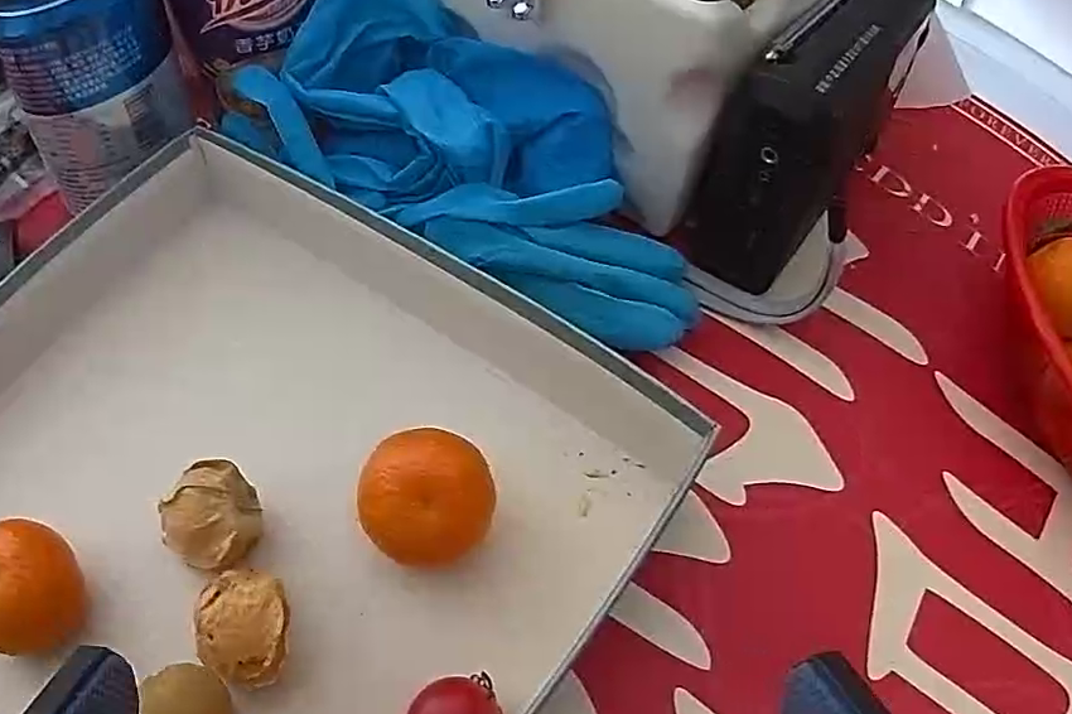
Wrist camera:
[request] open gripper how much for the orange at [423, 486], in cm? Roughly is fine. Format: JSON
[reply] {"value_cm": 3}
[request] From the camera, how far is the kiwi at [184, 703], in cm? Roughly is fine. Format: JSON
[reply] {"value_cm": 17}
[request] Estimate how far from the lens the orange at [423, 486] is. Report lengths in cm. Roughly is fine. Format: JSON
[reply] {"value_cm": 19}
